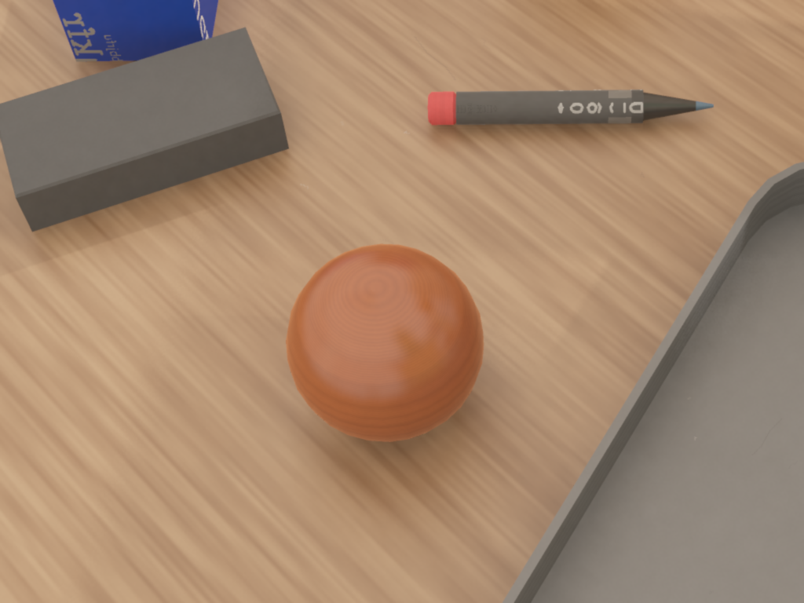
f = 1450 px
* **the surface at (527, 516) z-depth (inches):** 16.3
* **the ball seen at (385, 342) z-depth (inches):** 15.3
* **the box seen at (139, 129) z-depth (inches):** 18.9
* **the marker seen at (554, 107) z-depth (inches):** 19.1
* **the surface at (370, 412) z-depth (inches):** 15.6
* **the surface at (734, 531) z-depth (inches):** 15.9
